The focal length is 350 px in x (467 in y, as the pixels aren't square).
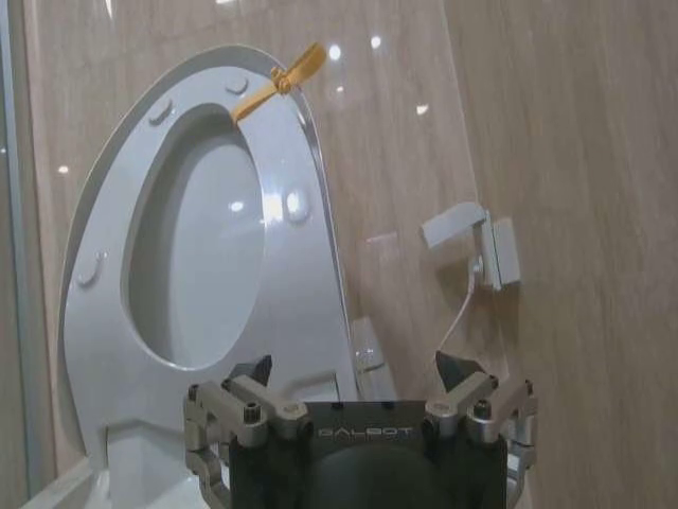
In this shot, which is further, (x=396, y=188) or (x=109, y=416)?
(x=396, y=188)

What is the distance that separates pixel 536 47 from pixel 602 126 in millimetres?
147

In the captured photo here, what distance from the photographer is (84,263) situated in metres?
0.458

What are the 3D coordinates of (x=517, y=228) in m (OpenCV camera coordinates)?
(0.274, -0.043, 0.541)

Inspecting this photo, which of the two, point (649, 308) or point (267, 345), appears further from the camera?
point (267, 345)

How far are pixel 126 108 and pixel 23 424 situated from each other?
1.923 ft

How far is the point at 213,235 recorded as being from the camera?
1.676 ft

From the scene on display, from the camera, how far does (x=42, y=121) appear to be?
846 millimetres

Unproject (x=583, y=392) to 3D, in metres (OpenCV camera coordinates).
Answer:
(0.285, 0.115, 0.407)

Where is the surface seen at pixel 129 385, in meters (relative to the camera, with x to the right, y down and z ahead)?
(-0.272, 0.114, 0.423)

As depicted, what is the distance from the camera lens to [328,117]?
30.76 inches

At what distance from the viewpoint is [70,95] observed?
84.8cm

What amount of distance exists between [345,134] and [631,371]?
60.4 centimetres

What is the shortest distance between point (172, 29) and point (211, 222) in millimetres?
561

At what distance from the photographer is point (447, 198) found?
0.730 metres

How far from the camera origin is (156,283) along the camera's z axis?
50.9 cm

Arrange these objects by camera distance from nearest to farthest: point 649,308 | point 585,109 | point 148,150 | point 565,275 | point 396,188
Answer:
point 649,308, point 585,109, point 565,275, point 148,150, point 396,188

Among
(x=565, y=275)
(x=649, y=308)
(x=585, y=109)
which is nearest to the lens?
(x=649, y=308)

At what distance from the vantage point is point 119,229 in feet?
1.552

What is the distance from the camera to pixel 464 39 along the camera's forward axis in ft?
2.247

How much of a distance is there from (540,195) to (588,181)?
10.0cm

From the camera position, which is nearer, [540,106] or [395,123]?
[540,106]

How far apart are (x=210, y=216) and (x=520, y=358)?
537 millimetres
